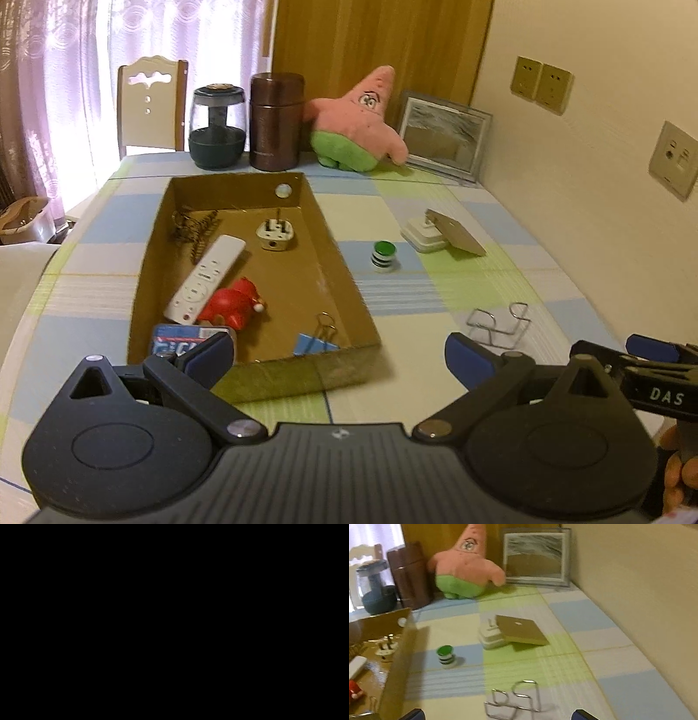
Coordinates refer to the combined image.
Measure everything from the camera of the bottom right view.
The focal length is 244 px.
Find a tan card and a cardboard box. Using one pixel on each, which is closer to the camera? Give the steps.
Tan card: at (512, 632), depth ≈ 45.3 cm
Cardboard box: at (398, 663), depth ≈ 39.0 cm
Compare the depths: 39.0 < 45.3
Closer to the camera: cardboard box
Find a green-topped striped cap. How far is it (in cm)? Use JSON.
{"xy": [446, 656], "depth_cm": 42.5}
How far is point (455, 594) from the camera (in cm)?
69.8
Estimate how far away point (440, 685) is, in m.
0.402
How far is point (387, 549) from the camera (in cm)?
141.0
